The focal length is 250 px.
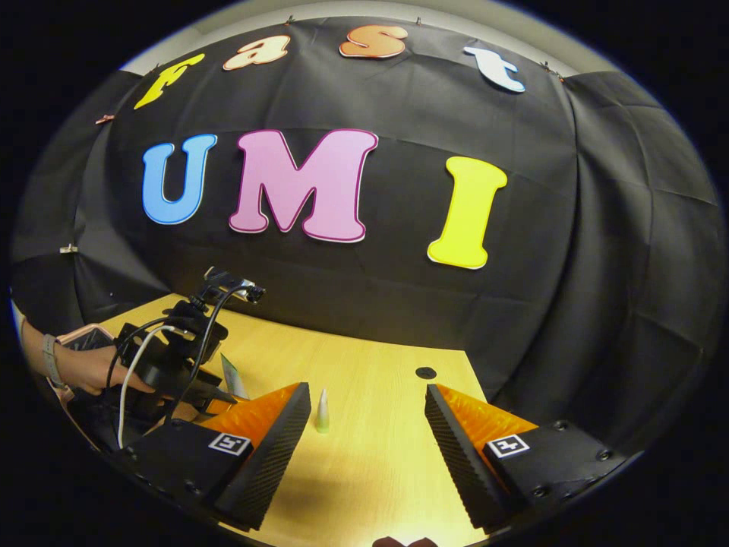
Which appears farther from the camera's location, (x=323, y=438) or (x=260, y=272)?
(x=260, y=272)

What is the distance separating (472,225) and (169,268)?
0.975m

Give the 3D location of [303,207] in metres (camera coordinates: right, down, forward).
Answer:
(-0.148, -0.183, 0.558)

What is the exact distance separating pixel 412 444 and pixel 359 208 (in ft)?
1.882

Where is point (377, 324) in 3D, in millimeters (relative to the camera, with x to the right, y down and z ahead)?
(35, 160, 667)

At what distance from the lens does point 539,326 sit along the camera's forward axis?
2.022ft

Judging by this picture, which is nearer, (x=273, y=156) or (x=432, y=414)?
(x=432, y=414)

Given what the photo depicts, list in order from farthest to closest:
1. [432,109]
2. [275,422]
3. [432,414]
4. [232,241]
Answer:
[232,241]
[432,109]
[432,414]
[275,422]

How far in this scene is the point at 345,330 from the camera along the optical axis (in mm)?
692

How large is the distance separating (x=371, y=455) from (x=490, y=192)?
0.680 meters

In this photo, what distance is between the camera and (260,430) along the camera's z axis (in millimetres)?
79

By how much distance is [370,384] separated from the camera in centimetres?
50.1

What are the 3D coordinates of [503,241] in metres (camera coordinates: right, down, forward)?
(0.359, -0.097, 0.550)

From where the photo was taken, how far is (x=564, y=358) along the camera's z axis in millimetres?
510

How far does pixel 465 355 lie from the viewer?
0.651 metres

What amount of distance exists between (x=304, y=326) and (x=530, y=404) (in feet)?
2.727

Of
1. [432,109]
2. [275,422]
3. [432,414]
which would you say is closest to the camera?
[275,422]

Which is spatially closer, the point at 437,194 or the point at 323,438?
the point at 323,438

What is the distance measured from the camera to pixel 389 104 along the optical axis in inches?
18.49

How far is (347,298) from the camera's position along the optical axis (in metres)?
0.643

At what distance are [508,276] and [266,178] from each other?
0.697m

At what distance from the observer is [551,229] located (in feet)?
1.744

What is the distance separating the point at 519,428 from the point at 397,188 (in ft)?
1.806
